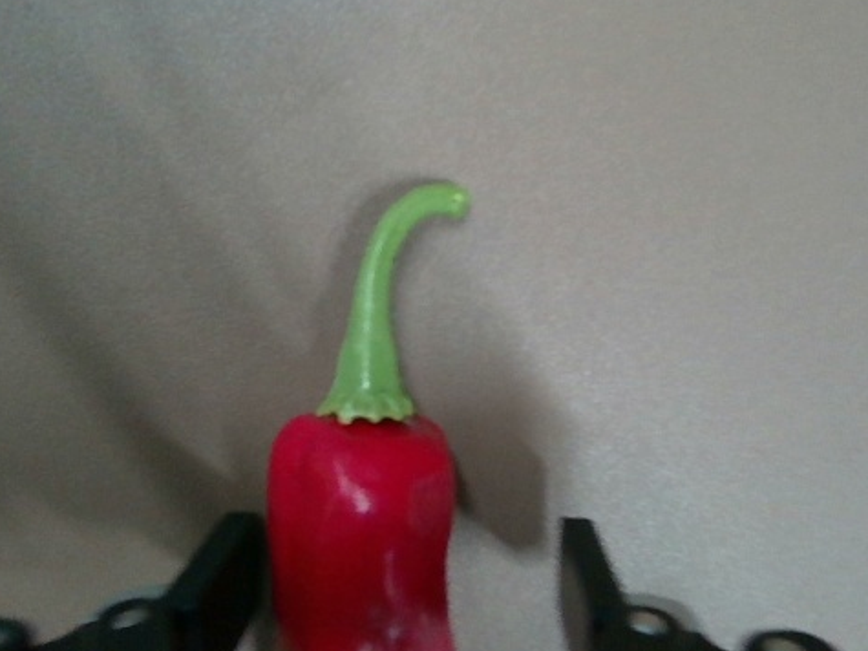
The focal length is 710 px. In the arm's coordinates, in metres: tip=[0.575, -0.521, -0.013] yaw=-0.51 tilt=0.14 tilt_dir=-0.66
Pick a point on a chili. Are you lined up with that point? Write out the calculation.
Chili: at (366, 573)
Where the gripper would land: (409, 573)
Gap right in the picture ≈ -0.009 m
Gap up in the picture ≈ 0.020 m
Picture right, in the arm's axes = (cos(yaw), sin(yaw)) = (cos(-0.51), sin(-0.51)) = (0.873, -0.488)
Picture up, in the arm's axes = (-sin(yaw), cos(yaw)) = (0.488, 0.873)
Move = gap right * picture right + gap up * picture up = -0.009 * (0.873, -0.488) + 0.020 * (0.488, 0.873) = (0.002, 0.022) m
Goal = tip + move = (0.575, -0.521) + (0.002, 0.022) = (0.577, -0.499) m
Distance to move = sqrt(0.002^2 + 0.022^2) = 0.022 m
Lined up (within 0.02 m)? 0.022 >= 0.02, so no
